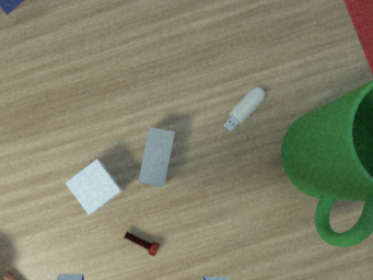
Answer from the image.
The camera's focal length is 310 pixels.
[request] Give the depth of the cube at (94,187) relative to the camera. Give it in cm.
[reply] The cube at (94,187) is at a depth of 23.7 centimetres.
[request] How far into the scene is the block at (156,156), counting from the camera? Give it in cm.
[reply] The depth of the block at (156,156) is 25.4 centimetres.
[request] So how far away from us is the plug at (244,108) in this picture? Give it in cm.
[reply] From the lens, the plug at (244,108) is about 29.0 centimetres away.
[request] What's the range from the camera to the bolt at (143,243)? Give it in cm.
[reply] The estimated depth of the bolt at (143,243) from the camera is 25.7 centimetres.
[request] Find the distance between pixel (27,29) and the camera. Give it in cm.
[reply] The estimated depth of pixel (27,29) from the camera is 28.6 centimetres.
